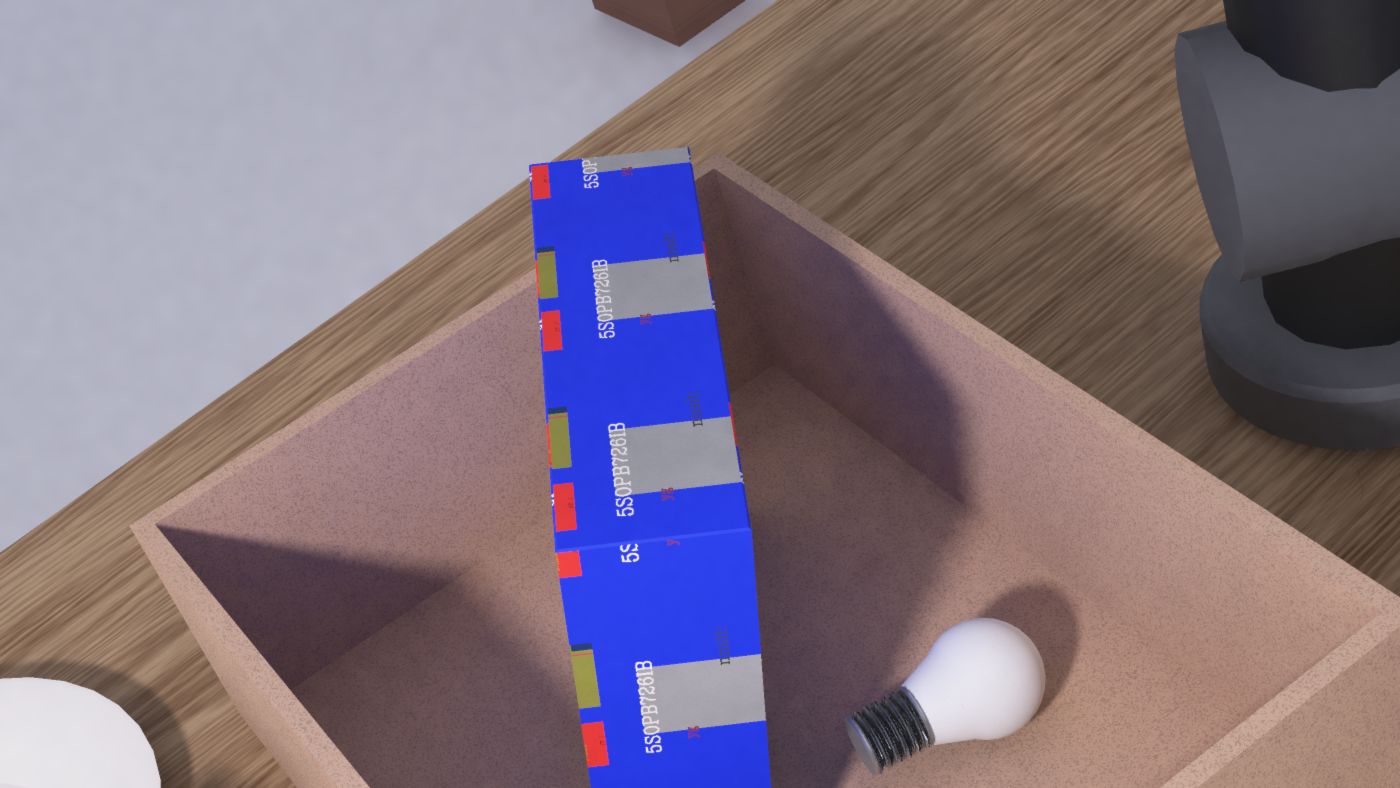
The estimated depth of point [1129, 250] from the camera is 110 cm.
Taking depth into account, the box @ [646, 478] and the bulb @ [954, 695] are 18 cm apart.
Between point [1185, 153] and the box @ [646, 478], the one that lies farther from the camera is point [1185, 153].
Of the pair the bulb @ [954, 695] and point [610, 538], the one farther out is the bulb @ [954, 695].
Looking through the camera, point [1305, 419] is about 96 cm away.
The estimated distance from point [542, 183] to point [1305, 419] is 33 cm.
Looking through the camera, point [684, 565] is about 75 cm away.
